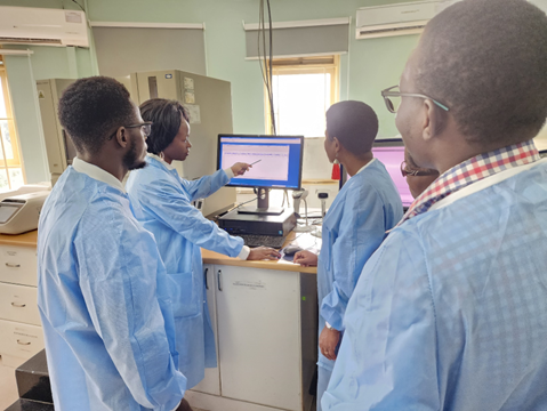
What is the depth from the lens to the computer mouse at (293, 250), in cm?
152.2
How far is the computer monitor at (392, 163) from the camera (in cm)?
173.0
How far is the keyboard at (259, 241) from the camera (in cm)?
166.9
